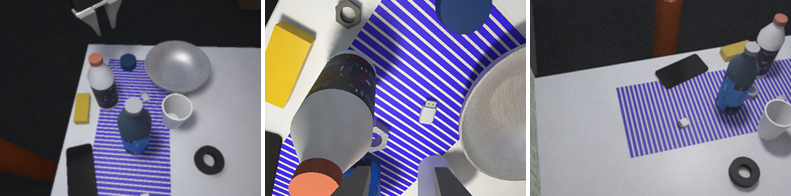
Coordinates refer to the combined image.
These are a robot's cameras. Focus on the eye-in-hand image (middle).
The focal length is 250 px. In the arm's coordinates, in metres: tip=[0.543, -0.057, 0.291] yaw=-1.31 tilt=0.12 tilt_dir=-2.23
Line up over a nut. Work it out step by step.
Nut: pixel (342, 19)
Spot straight below the gripper: (390, 49)
Error right in the picture ≈ -0.053 m
Error up in the picture ≈ 0.034 m
Picture right, in the arm's axes = (cos(yaw), sin(yaw)) = (cos(-1.31), sin(-1.31)) = (0.258, -0.966)
Picture up, in the arm's axes = (-sin(yaw), cos(yaw)) = (0.966, 0.258)
Move = error right * picture right + error up * picture up = -0.053 * (0.258, -0.966) + 0.034 * (0.966, 0.258) = (0.019, 0.060) m
New position = tip + move = (0.543, -0.057) + (0.019, 0.060) = (0.562, 0.003) m
Distance to move = sqrt(0.019^2 + 0.060^2) = 0.063 m
Already lined up (within 0.02 m)? 0.063 >= 0.02, so no
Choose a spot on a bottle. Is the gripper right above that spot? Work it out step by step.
Bottle: pixel (332, 126)
Spot straight below the gripper: (390, 49)
Error right in the picture ≈ -0.044 m
Error up in the picture ≈ -0.012 m
Picture right, in the arm's axes = (cos(yaw), sin(yaw)) = (cos(-1.31), sin(-1.31)) = (0.258, -0.966)
Picture up, in the arm's axes = (-sin(yaw), cos(yaw)) = (0.966, 0.258)
Move = error right * picture right + error up * picture up = -0.044 * (0.258, -0.966) + (-0.012) * (0.966, 0.258) = (-0.023, 0.039) m
New position = tip + move = (0.543, -0.057) + (-0.023, 0.039) = (0.520, -0.018) m
Distance to move = sqrt((-0.023)^2 + 0.039^2) = 0.045 m
Lined up (within 0.02 m)? 0.045 >= 0.02, so no
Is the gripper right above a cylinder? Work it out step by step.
Cylinder: pixel (463, 4)
Spot straight below the gripper: (390, 49)
Error right in the picture ≈ 0.074 m
Error up in the picture ≈ 0.054 m
Picture right, in the arm's axes = (cos(yaw), sin(yaw)) = (cos(-1.31), sin(-1.31)) = (0.258, -0.966)
Picture up, in the arm's axes = (-sin(yaw), cos(yaw)) = (0.966, 0.258)
Move = error right * picture right + error up * picture up = 0.074 * (0.258, -0.966) + 0.054 * (0.966, 0.258) = (0.071, -0.058) m
New position = tip + move = (0.543, -0.057) + (0.071, -0.058) = (0.614, -0.115) m
Distance to move = sqrt(0.071^2 + (-0.058)^2) = 0.092 m
Lined up (within 0.02 m)? 0.092 >= 0.02, so no
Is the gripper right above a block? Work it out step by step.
Block: pixel (282, 64)
Spot straight below the gripper: (390, 49)
Error right in the picture ≈ -0.121 m
Error up in the picture ≈ -0.011 m
Picture right, in the arm's axes = (cos(yaw), sin(yaw)) = (cos(-1.31), sin(-1.31)) = (0.258, -0.966)
Picture up, in the arm's axes = (-sin(yaw), cos(yaw)) = (0.966, 0.258)
Move = error right * picture right + error up * picture up = -0.121 * (0.258, -0.966) + (-0.011) * (0.966, 0.258) = (-0.042, 0.114) m
New position = tip + move = (0.543, -0.057) + (-0.042, 0.114) = (0.501, 0.057) m
Distance to move = sqrt((-0.042)^2 + 0.114^2) = 0.121 m
Lined up (within 0.02 m)? 0.121 >= 0.02, so no
